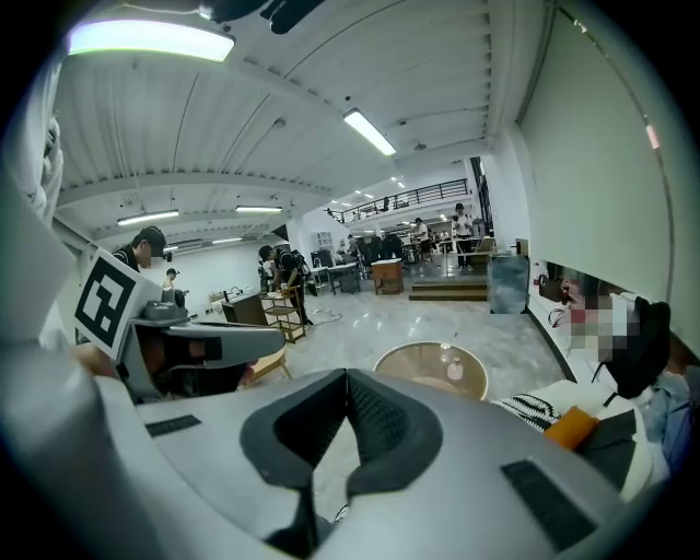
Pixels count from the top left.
Input: Estimate the camera's range to the spot at pixel [242, 347].
Output: 0.4 feet
Input: Estimate the camera's range to the spot at pixel [363, 248].
Output: 14.7 feet
Input: Estimate the camera's range to the spot at pixel [340, 155].
Output: 8.2 feet
Input: Estimate the camera's range to the spot at pixel [430, 286].
Output: 10.3 feet
Input: Estimate the camera's range to the spot at pixel [326, 358].
Output: 5.8 feet
Input: Estimate the camera's range to the spot at pixel [345, 324].
Output: 8.5 feet
Input: What's the distance to the spot at pixel [245, 261] from the camera position?
Output: 17.3 feet
Input: Next, the distance between the spot at pixel [345, 324] and the spot at pixel [340, 155].
Output: 9.6 feet
